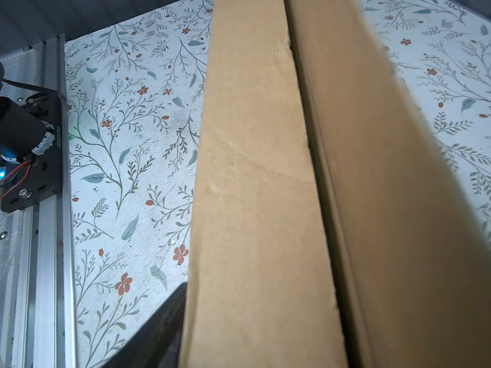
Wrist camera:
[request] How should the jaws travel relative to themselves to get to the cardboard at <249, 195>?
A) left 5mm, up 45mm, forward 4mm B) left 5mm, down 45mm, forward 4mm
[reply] A
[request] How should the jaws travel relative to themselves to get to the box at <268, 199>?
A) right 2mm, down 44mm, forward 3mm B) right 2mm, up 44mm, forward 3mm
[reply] B
